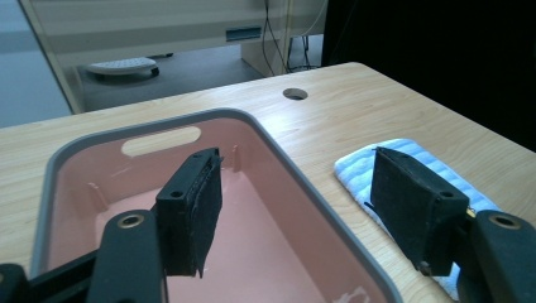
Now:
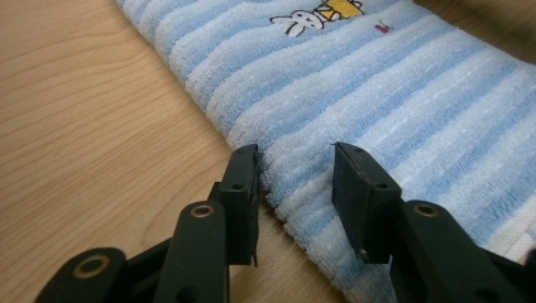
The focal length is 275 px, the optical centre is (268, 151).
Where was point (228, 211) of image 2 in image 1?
on the gripper
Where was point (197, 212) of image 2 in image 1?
on the gripper
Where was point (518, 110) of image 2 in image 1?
out of view
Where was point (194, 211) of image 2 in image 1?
on the gripper
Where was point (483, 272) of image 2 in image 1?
on the gripper
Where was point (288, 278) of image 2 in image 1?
out of view
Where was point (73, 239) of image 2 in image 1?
out of view
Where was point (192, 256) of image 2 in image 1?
on the gripper
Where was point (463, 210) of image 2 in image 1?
out of view
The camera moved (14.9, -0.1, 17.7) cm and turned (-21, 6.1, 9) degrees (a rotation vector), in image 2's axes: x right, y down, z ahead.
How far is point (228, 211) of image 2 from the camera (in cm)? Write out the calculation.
Same point in image 1: it moves with the camera, so can't triangulate
Depth ~ 7.1 cm
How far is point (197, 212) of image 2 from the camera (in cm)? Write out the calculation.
Same point in image 1: it moves with the camera, so can't triangulate
Depth ~ 6.8 cm
